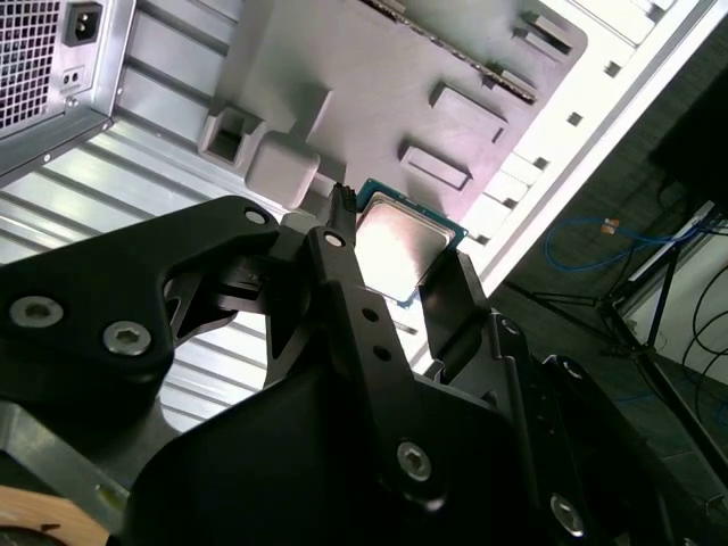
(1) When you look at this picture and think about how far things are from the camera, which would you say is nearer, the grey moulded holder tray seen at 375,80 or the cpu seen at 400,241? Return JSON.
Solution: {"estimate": "cpu"}
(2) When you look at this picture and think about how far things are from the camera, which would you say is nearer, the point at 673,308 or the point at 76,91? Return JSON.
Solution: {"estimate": "point at 76,91"}
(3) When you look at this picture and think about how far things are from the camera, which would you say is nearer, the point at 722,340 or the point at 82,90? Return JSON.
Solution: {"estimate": "point at 82,90"}
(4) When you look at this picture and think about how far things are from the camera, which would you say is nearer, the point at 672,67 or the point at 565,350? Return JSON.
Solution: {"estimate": "point at 672,67"}
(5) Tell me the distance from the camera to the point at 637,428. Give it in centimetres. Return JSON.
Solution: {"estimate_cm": 180.8}
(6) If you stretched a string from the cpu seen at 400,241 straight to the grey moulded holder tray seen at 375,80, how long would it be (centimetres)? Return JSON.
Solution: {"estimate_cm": 20.7}
